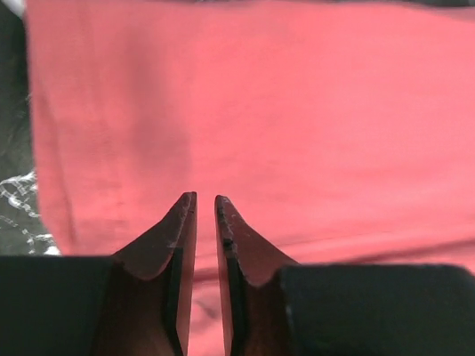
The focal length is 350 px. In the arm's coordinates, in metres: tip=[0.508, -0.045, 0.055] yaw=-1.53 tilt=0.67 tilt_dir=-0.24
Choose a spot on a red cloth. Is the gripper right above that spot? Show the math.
Red cloth: at (338, 118)
Going straight down, the gripper lands at: (189, 176)
Offset right in the picture ≈ 0.087 m
Offset up in the picture ≈ 0.031 m
Picture right, in the arm's axes = (cos(yaw), sin(yaw)) = (cos(-1.53), sin(-1.53)) = (0.041, -0.999)
Picture up, in the arm's axes = (-sin(yaw), cos(yaw)) = (0.999, 0.041)
Move = offset right × picture right + offset up × picture up = 0.087 × (0.041, -0.999) + 0.031 × (0.999, 0.041) = (0.035, -0.086) m
Target = tip + move = (0.508, -0.045) + (0.035, -0.086) = (0.543, -0.131) m
Distance to move = √(0.035² + (-0.086)²) = 0.093 m
Lined up (within 0.02 m)? 0.093 ≥ 0.02, so no
